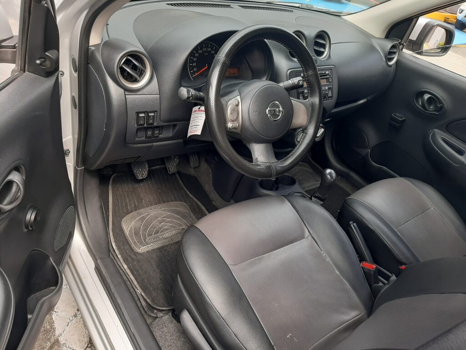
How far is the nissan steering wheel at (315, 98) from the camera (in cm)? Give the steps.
Opposite edges: (263, 25), (263, 178)
True size: about 39.4 cm
Size in pixels = 178 - 25 = 153 px
Focal length: about 360 px
Depth = focal length * true size / size in pixels = 360 * 39.4 / 153 = 92.7 cm
